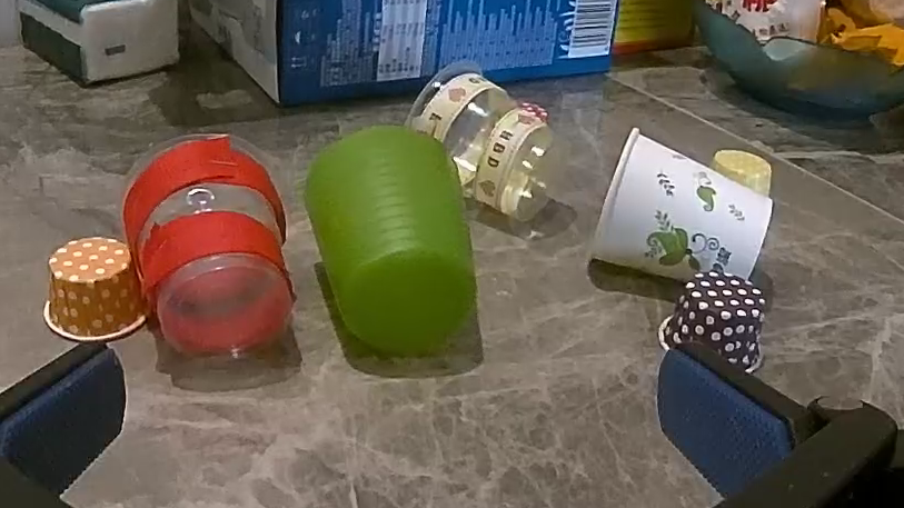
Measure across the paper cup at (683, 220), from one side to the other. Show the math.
Real size ≈ 5.7 cm
Edge pixels: (665, 277), (702, 165)
Size in pixels = √((702 - 665)² + (277 - 165)²) = 118 px
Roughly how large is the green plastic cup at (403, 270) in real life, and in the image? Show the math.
Real size ≈ 10.0 cm
Edge pixels: (365, 130), (426, 353)
Size in pixels = √((426 - 365)² + (353 - 130)²) = 231 px
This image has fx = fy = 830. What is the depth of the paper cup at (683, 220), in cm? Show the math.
Depth = focal length × real size / size in pixels = 830 × 5.7 / 118 = 40.1 cm
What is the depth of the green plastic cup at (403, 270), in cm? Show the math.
Depth = focal length × real size / size in pixels = 830 × 10.0 / 231 = 35.9 cm
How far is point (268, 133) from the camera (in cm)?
54.1
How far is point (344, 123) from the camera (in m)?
0.566
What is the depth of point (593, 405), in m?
0.316
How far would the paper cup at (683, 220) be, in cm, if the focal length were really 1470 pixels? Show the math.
Depth = focal length × real size / size in pixels = 1470 × 5.7 / 118 = 71.0 cm
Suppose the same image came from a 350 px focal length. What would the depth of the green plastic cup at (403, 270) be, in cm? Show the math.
Depth = focal length × real size / size in pixels = 350 × 10.0 / 231 = 15.2 cm
